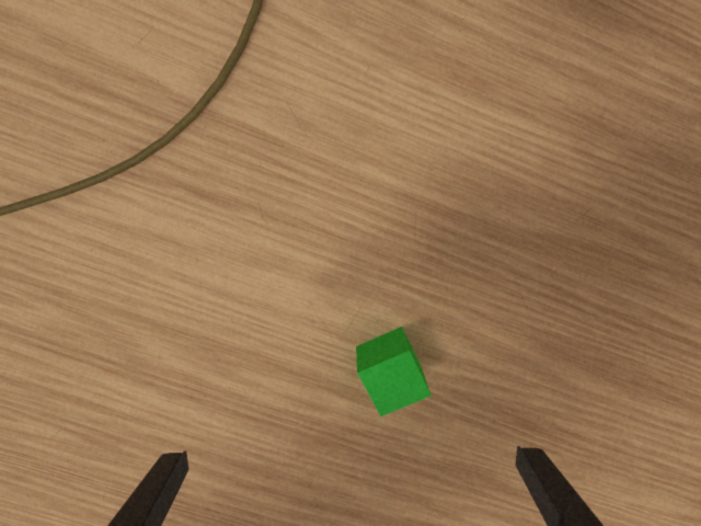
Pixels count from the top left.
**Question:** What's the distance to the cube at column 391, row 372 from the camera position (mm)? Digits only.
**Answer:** 200

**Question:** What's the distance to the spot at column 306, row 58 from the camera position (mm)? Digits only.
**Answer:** 187

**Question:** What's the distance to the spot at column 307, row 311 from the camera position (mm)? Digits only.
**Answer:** 221

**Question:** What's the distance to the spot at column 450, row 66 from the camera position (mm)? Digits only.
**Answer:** 188

